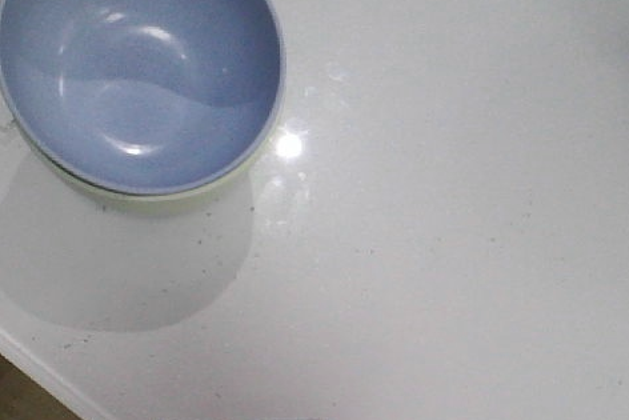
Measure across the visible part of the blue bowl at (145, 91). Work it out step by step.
True size ≈ 13.0 cm
Opposite edges: (3, 93), (280, 93)
Apparent size = 280 - 3 = 277 px
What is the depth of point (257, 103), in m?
0.337
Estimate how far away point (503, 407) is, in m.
0.340
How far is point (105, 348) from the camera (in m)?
0.337
